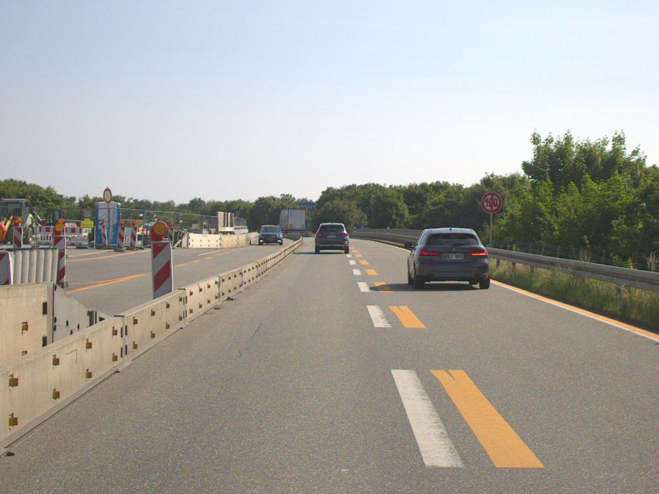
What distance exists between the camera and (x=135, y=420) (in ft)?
37.1

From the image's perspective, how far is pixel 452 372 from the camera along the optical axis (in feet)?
49.2

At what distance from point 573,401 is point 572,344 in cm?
600

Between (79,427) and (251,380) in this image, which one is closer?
(79,427)

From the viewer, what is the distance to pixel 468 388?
13.7 m

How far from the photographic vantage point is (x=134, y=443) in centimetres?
1014

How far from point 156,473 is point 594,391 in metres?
5.74

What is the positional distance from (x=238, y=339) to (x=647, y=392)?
689 cm

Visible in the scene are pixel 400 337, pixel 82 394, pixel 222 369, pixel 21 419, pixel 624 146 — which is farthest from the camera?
pixel 624 146

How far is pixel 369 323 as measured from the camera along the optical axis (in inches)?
869

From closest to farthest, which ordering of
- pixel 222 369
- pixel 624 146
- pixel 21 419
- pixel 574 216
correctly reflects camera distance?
pixel 21 419, pixel 222 369, pixel 574 216, pixel 624 146

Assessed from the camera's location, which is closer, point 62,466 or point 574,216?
point 62,466

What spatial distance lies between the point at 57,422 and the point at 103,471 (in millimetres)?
2100

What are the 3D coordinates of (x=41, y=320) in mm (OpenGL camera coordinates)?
(-2821, -712, -14410)

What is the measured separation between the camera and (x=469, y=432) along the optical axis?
10.8 metres

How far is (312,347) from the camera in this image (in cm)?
1769

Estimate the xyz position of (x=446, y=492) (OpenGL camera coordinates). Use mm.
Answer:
(672, -1404, -8411)

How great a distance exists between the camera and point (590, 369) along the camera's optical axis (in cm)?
1546

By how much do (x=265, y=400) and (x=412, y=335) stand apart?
7.37m

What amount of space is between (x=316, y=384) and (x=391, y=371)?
1547 mm

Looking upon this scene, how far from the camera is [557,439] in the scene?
10.5 meters

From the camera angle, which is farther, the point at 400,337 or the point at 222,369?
the point at 400,337

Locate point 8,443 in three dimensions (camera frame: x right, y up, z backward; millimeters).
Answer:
(-2056, -1249, -9443)
